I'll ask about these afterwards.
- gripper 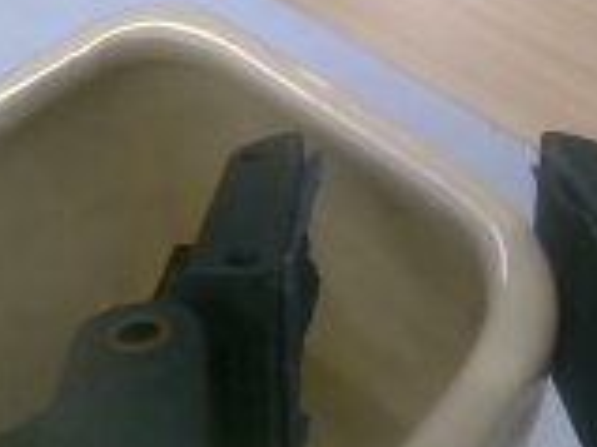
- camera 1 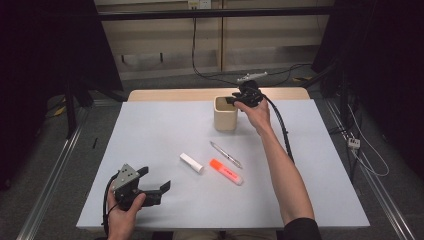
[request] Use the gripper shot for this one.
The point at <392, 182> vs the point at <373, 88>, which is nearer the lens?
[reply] point at <392, 182>
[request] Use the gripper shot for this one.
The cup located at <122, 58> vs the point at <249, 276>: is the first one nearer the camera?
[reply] No
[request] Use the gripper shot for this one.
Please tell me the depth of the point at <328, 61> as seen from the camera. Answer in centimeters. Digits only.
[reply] 26.0
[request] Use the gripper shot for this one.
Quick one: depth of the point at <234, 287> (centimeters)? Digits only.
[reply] 7.3
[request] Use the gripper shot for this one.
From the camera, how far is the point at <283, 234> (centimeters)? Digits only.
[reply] 7.9
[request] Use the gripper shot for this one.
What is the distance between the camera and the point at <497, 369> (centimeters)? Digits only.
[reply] 8.1
